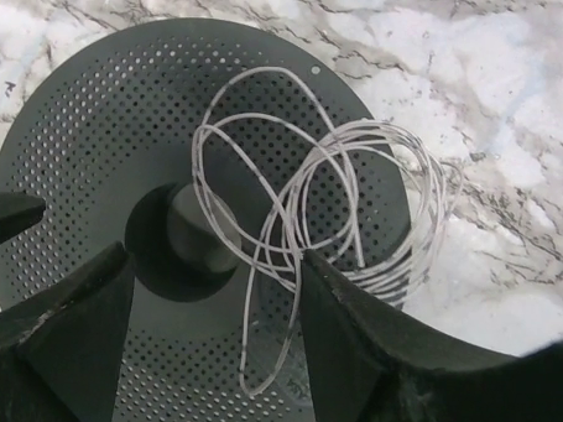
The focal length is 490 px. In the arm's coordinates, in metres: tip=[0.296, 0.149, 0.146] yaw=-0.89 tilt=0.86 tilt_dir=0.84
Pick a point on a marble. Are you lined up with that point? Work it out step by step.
Marble: pixel (469, 16)
Where the gripper would land if lowered straight down: (247, 238)
Gap right in the image ~ 0.110 m
Gap up in the image ~ 0.110 m
Image right, in the arm's axes = (cos(yaw), sin(yaw)) = (cos(-0.89), sin(-0.89)) = (0.629, -0.777)
Image up, in the arm's axes = (-sin(yaw), cos(yaw)) = (0.777, 0.629)
Move = gap right * image right + gap up * image up = 0.110 * (0.629, -0.777) + 0.110 * (0.777, 0.629) = (0.155, -0.016) m
Target = tip + move = (0.296, 0.149) + (0.155, -0.016) = (0.451, 0.133) m
Distance to move = sqrt(0.155**2 + (-0.016)**2) = 0.156 m
Lined up (within 0.02 m)? 0.156 >= 0.02, so no
